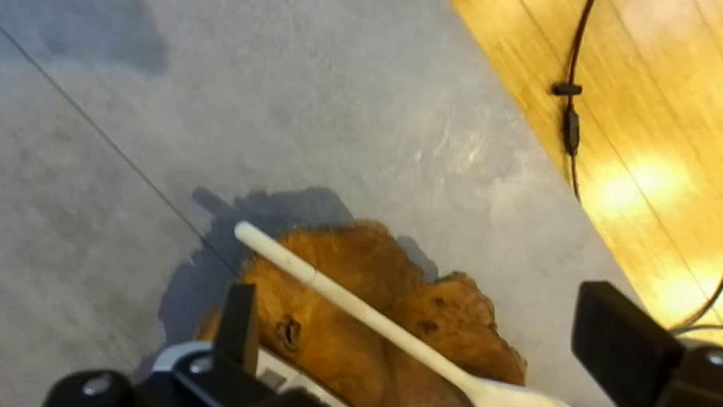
further back: the spot at pixel [377, 354] or the spot at pixel [244, 396]:
The spot at pixel [377, 354].
further back: the spot at pixel [548, 404] or the spot at pixel [609, 32]:
The spot at pixel [609, 32].
the spot at pixel [367, 47]–the spot at pixel [395, 308] distance:
174 millimeters.
measured depth of the spot at pixel [395, 308]:
406 millimeters.
measured depth of the spot at pixel [367, 47]:
391 millimeters.
the spot at pixel [263, 72] camera range:
381 millimeters.
